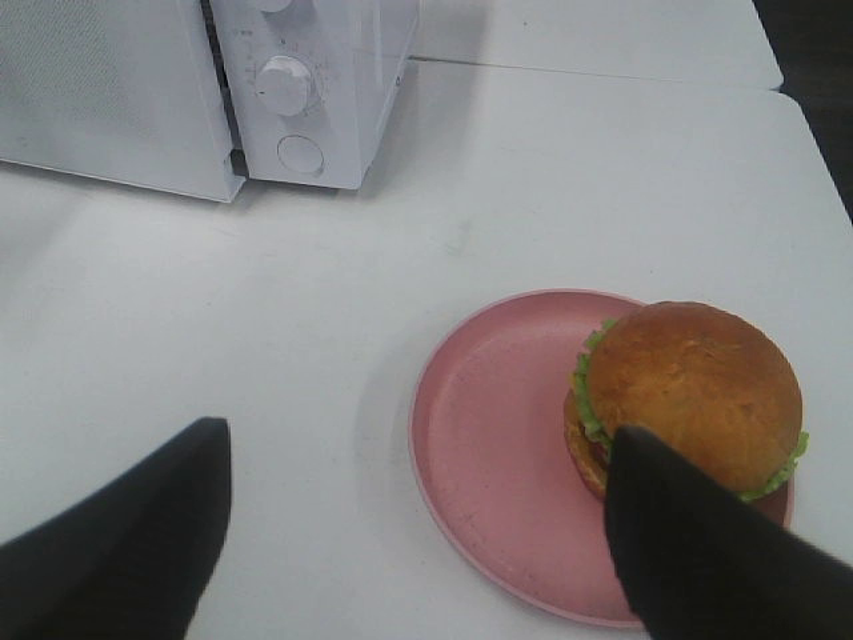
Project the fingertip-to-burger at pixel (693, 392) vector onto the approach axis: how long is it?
0.173 metres

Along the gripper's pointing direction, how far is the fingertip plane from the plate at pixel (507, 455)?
0.229 metres

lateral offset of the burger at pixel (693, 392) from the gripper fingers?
right by 0.129 metres

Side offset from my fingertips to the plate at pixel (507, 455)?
right by 0.051 metres

